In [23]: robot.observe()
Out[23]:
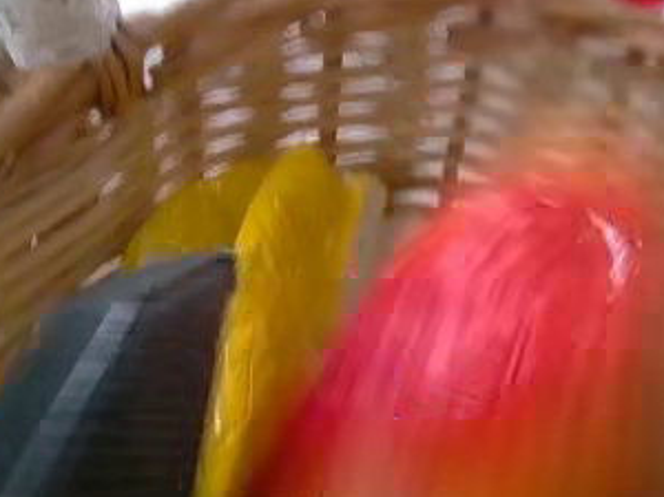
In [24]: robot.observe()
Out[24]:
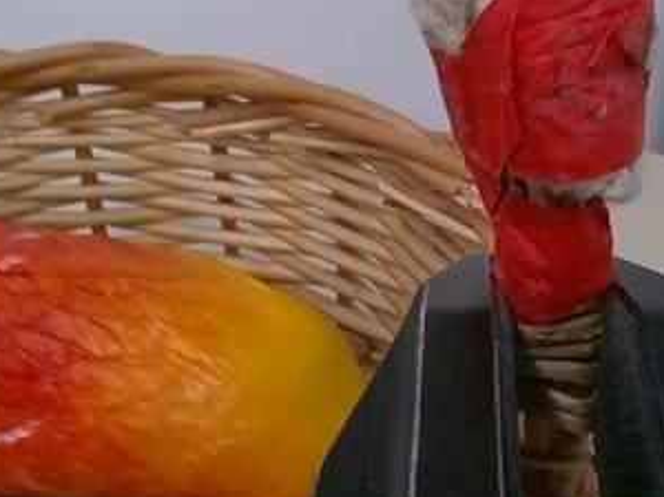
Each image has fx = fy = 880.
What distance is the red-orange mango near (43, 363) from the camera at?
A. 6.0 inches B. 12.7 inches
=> A. 6.0 inches
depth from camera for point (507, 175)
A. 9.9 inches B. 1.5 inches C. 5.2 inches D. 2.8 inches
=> D. 2.8 inches
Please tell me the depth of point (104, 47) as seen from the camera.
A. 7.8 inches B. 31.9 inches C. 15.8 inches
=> A. 7.8 inches
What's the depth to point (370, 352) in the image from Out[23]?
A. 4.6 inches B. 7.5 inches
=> A. 4.6 inches
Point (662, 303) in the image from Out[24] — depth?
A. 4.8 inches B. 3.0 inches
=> B. 3.0 inches
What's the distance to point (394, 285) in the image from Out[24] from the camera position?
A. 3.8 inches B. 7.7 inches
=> B. 7.7 inches
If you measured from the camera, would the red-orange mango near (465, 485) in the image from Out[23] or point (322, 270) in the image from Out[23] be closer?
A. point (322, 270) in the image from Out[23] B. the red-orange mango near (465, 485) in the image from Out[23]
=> B. the red-orange mango near (465, 485) in the image from Out[23]
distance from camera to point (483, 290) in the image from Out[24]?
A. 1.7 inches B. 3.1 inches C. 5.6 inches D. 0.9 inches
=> B. 3.1 inches
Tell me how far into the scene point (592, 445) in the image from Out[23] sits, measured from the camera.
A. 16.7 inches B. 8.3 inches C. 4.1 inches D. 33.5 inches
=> C. 4.1 inches
